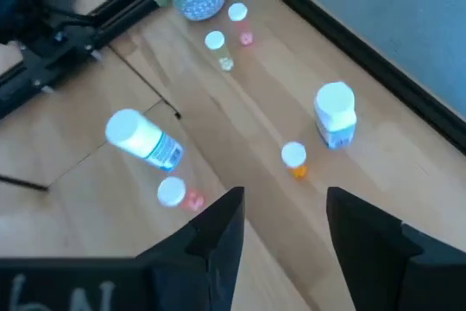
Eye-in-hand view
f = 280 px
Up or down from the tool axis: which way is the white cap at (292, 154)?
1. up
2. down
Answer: 2
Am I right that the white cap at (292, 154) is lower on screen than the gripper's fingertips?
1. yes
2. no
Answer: 2
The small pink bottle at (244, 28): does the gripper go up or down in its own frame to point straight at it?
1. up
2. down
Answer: 1
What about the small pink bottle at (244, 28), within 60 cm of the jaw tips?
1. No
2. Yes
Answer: 2
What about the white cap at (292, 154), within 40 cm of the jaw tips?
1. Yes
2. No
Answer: 1
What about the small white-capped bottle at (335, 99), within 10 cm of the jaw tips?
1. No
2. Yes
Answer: 1
